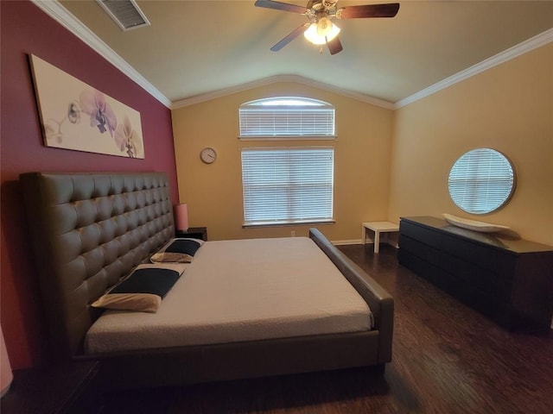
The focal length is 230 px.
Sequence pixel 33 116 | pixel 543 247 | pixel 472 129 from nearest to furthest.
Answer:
1. pixel 33 116
2. pixel 543 247
3. pixel 472 129

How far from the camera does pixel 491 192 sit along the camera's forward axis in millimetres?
2562

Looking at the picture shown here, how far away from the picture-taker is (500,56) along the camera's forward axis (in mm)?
2367

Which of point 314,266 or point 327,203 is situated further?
point 327,203

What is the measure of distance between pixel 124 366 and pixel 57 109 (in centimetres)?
164

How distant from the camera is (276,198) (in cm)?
421

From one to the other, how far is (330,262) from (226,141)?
2.69 metres

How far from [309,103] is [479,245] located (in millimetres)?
3150

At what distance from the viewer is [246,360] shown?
56.6 inches

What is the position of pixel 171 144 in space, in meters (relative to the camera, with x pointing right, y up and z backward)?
(-1.66, 0.99, -3.69)

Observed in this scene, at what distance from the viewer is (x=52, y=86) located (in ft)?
4.72

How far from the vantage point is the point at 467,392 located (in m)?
1.49

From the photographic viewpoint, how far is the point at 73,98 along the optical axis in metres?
1.61

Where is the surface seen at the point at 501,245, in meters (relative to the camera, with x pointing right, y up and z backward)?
(2.04, -0.35, -2.11)

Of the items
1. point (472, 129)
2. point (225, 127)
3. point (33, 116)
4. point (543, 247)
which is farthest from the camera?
point (225, 127)

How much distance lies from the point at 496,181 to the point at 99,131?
12.7ft

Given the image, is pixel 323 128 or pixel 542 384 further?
pixel 323 128

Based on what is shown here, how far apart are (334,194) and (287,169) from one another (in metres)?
1.00

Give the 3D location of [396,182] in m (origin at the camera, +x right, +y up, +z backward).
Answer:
(2.15, 0.44, -4.18)

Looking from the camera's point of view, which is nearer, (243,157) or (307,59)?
(307,59)

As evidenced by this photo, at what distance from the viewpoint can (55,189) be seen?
4.16 feet

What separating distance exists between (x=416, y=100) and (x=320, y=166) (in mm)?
1771

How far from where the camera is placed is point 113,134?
2.08m
